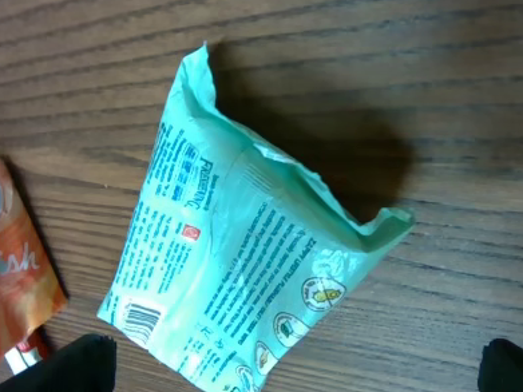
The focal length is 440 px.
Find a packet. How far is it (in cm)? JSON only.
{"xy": [248, 253], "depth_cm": 12.8}
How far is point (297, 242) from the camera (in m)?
0.11
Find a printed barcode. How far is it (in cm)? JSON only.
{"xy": [141, 317], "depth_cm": 16.6}
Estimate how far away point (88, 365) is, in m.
0.09
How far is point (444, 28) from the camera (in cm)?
10.8
